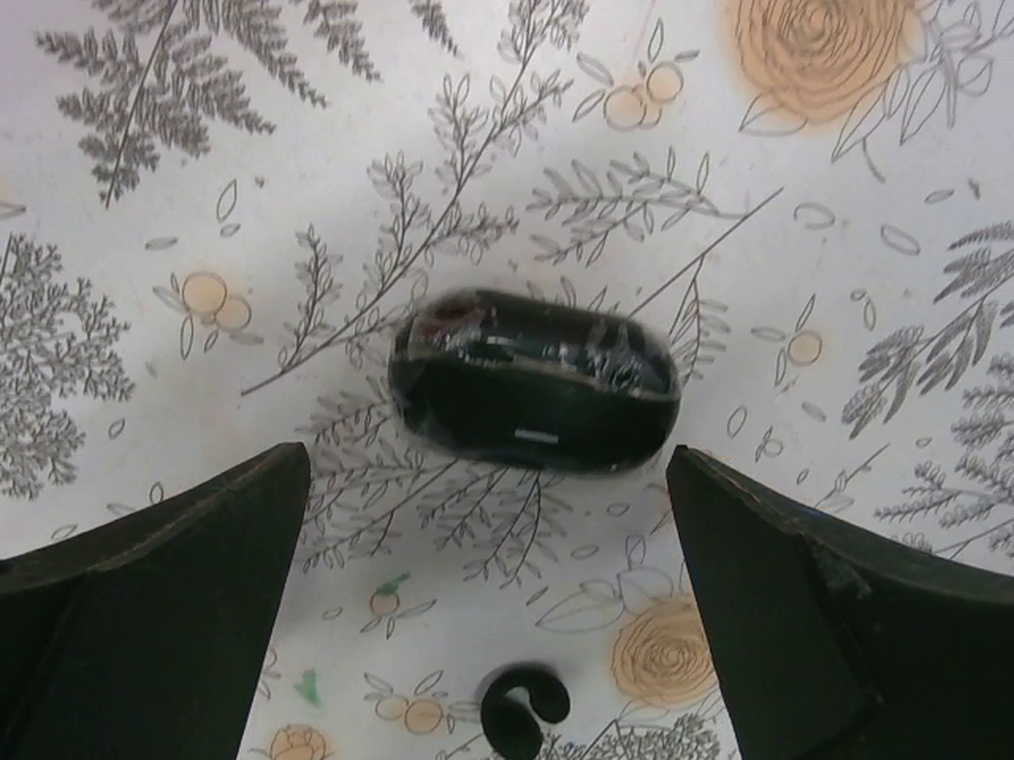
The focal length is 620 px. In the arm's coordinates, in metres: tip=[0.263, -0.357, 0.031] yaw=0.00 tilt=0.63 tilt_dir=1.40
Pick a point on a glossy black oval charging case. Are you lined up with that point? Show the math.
Glossy black oval charging case: at (504, 379)
Where the gripper would land if lowered straight down: (488, 460)
Error right in the picture ≈ 0.002 m
Error up in the picture ≈ 0.024 m
Picture right, in the arm's axes = (cos(yaw), sin(yaw)) = (cos(0.00), sin(0.00)) = (1.000, 0.000)
Picture up, in the arm's axes = (-sin(yaw), cos(yaw)) = (0.000, 1.000)
Move = error right × picture right + error up × picture up = 0.002 × (1.000, 0.000) + 0.024 × (0.000, 1.000) = (0.002, 0.024) m
New position = tip + move = (0.263, -0.357) + (0.002, 0.024) = (0.265, -0.333) m
Length of the move = √(0.002² + 0.024²) = 0.024 m
Lined up (within 0.02 m)? 0.024 ≥ 0.02, so no
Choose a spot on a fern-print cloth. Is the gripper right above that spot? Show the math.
Fern-print cloth: at (241, 181)
Where the gripper would land if lowered straight down: (488, 460)
Error right in the picture ≈ -0.054 m
Error up in the picture ≈ 0.064 m
Picture right, in the arm's axes = (cos(yaw), sin(yaw)) = (cos(0.00), sin(0.00)) = (1.000, 0.000)
Picture up, in the arm's axes = (-sin(yaw), cos(yaw)) = (0.000, 1.000)
Move = error right × picture right + error up × picture up = -0.054 × (1.000, 0.000) + 0.064 × (0.000, 1.000) = (-0.054, 0.064) m
New position = tip + move = (0.263, -0.357) + (-0.054, 0.064) = (0.209, -0.293) m
Length of the move = √((-0.054)² + 0.064²) = 0.084 m
Lined up (within 0.02 m)? 0.084 ≥ 0.02, so no
